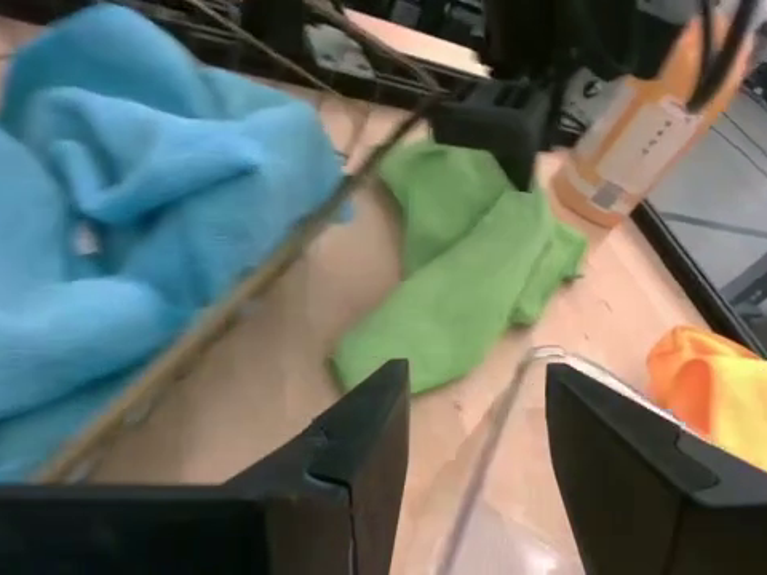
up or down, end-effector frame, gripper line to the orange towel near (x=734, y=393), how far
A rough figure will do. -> 11 cm down
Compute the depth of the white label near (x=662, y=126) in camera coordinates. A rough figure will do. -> around 42 cm
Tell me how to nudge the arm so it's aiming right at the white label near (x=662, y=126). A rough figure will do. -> 17 cm right; 3 cm up
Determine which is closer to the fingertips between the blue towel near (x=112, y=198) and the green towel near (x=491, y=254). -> the blue towel
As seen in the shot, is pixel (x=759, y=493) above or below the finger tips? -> below
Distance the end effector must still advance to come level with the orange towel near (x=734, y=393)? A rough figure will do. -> around 17 cm
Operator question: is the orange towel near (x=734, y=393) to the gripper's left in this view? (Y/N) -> N
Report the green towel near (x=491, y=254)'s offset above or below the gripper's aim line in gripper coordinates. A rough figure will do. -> 4 cm down
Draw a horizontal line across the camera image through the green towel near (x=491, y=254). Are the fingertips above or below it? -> below
